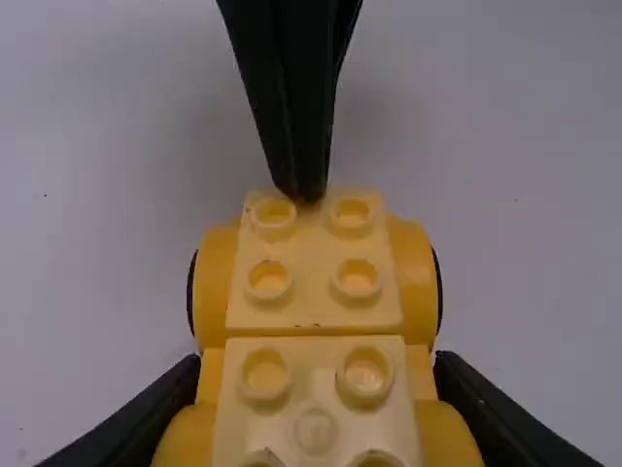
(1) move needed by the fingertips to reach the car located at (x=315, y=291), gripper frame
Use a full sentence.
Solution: In the tool frame, the car located at (x=315, y=291) is offset from the fingertips by 0.001m left, 0.032m up and 0.010m back.
